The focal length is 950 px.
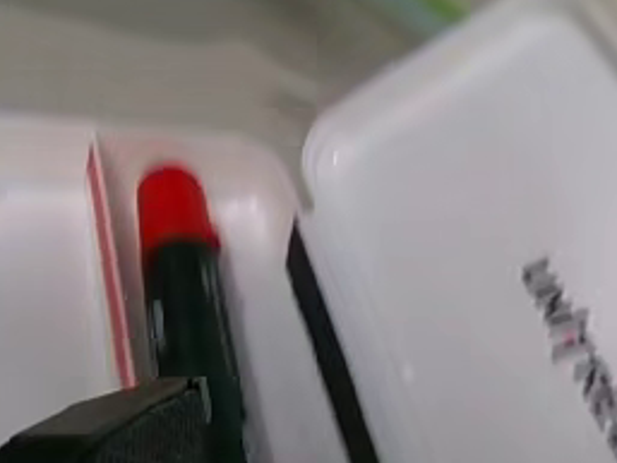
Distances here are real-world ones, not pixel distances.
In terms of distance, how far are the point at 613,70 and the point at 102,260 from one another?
13.5 cm

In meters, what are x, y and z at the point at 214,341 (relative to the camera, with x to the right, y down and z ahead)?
(-0.021, 0.026, 0.225)

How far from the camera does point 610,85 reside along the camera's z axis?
8.98 inches

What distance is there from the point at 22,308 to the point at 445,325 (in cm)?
9.7

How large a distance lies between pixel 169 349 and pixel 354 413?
1.75 inches

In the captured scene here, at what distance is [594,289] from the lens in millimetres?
199

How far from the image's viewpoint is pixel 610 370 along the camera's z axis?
0.609 ft

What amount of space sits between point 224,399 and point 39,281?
0.184ft

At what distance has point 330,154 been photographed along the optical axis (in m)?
0.259

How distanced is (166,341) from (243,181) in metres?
0.075

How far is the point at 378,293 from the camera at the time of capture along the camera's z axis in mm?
227

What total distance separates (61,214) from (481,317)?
0.113 metres

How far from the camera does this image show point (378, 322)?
8.74 inches

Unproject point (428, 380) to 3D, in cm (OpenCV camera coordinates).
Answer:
(2.7, 3.3, 20.6)

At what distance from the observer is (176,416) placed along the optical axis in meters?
0.096

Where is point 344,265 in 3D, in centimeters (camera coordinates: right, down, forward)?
(0.9, 0.9, 23.5)

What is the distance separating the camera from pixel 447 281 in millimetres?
220

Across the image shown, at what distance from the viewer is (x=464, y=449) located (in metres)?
0.192
